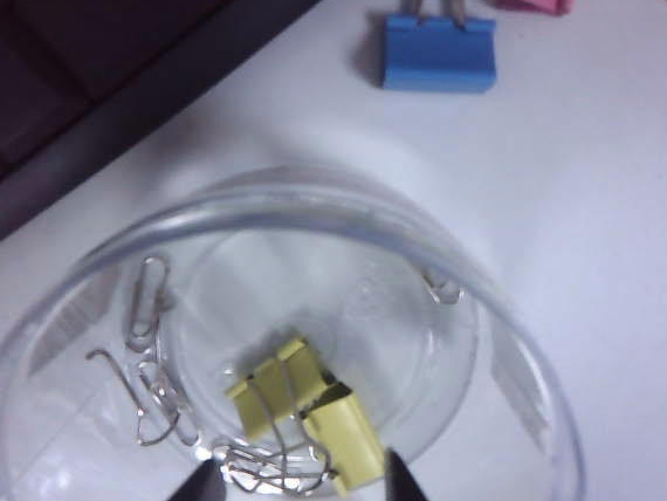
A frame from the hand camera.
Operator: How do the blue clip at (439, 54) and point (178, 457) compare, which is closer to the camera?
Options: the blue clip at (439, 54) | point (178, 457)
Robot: the blue clip at (439, 54)
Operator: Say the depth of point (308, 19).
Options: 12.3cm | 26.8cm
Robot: 12.3cm
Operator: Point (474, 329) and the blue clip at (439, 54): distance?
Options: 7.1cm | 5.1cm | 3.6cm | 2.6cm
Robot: 7.1cm
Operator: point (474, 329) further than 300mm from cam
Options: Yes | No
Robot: No
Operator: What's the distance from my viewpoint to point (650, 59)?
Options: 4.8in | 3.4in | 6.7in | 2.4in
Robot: 4.8in
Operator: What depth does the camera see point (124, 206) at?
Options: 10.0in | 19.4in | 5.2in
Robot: 5.2in
